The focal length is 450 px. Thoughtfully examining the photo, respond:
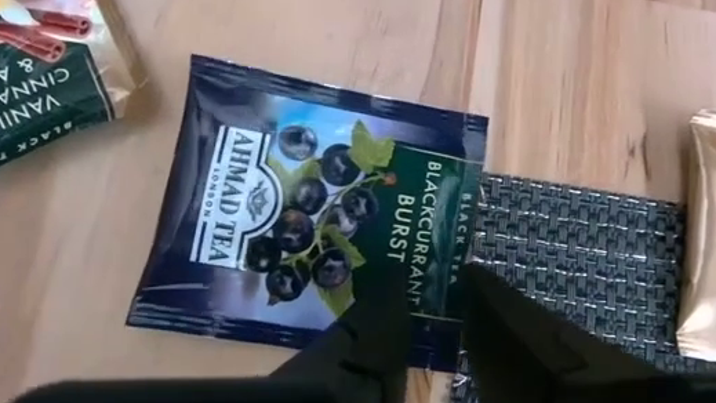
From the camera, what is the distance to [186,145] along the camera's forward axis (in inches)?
4.51

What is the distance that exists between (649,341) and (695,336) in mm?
11

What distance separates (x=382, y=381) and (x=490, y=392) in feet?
0.103

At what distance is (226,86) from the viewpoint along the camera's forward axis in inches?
4.61

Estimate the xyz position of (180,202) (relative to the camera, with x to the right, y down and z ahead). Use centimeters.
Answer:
(-4.3, 0.0, 11.2)

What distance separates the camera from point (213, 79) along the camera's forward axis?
118 millimetres

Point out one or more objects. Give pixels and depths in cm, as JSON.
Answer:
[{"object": "woven mat", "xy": [577, 254], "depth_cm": 11.3}, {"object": "counter", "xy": [571, 80], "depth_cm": 12.2}, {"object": "blackcurrant tea packet", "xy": [311, 211], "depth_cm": 11.0}]

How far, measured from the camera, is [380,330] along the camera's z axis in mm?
70

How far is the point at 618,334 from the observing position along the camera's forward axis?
0.357ft

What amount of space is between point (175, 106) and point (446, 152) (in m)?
0.072

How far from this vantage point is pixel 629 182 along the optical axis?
0.116 metres

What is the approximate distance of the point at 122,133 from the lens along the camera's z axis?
4.77 inches

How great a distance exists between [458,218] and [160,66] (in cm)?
8.9

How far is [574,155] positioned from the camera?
11.8 cm

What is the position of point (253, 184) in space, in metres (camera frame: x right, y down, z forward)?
(-0.025, -0.004, 0.111)
